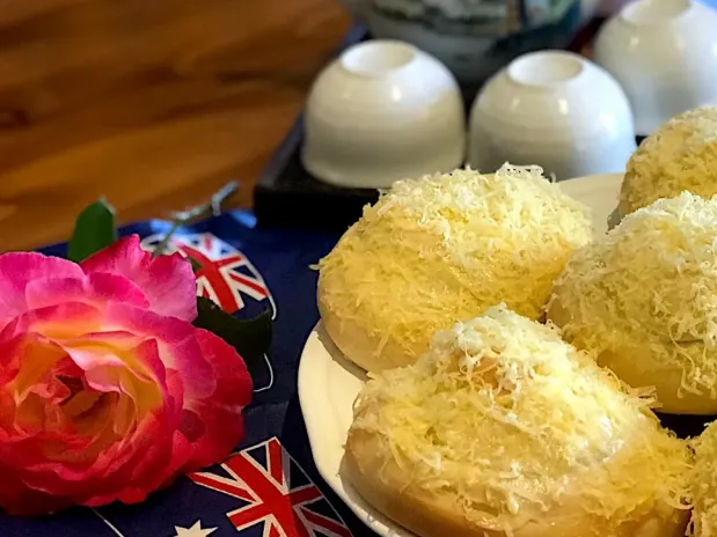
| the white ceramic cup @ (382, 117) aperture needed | 6.3 centimetres. |
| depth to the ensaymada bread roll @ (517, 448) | 48.6 centimetres. |
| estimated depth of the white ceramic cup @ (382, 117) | 66.2 centimetres. |
